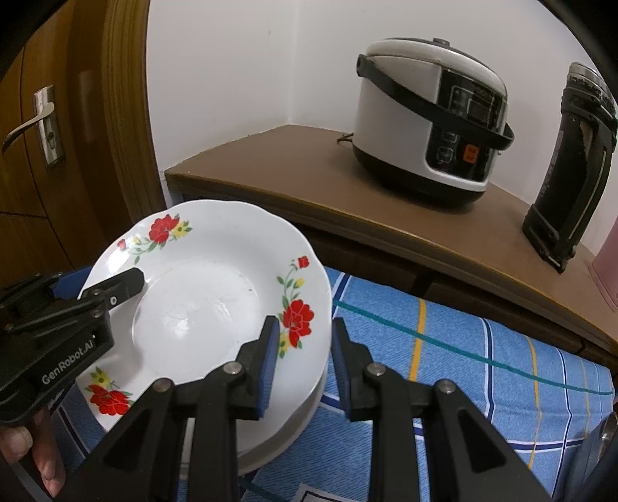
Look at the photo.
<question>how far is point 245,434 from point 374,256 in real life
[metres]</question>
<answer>0.205 m</answer>
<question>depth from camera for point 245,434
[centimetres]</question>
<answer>8.5 cm</answer>
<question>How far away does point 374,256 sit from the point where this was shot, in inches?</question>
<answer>9.5 in</answer>
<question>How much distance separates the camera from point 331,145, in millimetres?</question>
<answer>411 mm</answer>
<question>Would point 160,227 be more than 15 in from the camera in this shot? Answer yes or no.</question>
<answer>no</answer>
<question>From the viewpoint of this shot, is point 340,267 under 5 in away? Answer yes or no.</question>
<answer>no</answer>
